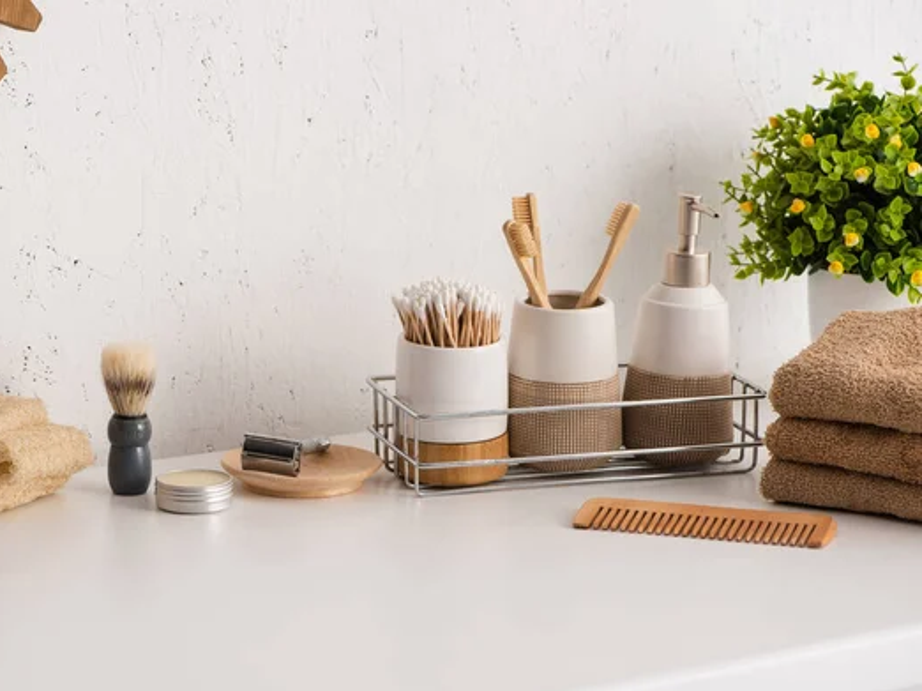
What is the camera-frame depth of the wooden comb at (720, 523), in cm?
156.2
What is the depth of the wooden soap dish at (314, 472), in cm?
161.8
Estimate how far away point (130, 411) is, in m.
1.601
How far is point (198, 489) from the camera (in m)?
1.581
